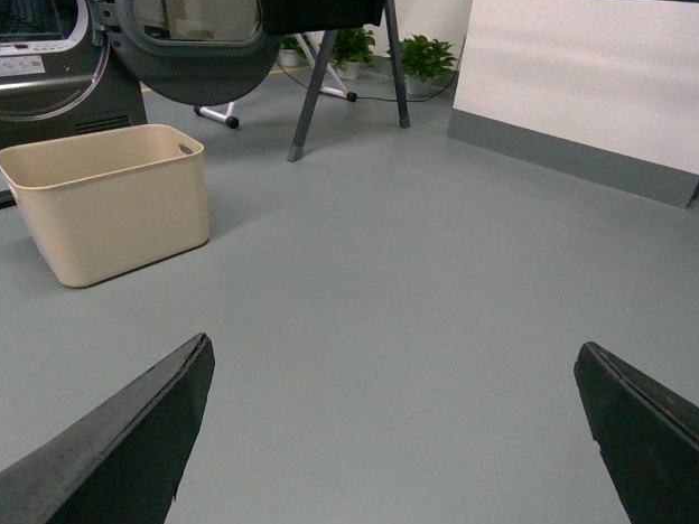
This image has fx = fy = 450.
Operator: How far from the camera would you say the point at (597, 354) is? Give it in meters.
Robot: Estimated at 0.092 m.
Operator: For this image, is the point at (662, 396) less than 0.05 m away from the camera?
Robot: no
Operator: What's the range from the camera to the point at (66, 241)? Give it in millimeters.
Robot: Around 870 mm.
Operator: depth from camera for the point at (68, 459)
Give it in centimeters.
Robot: Depth: 6.2 cm.
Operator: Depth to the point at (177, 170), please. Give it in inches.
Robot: Estimated at 37.9 in.
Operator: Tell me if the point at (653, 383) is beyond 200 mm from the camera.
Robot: no
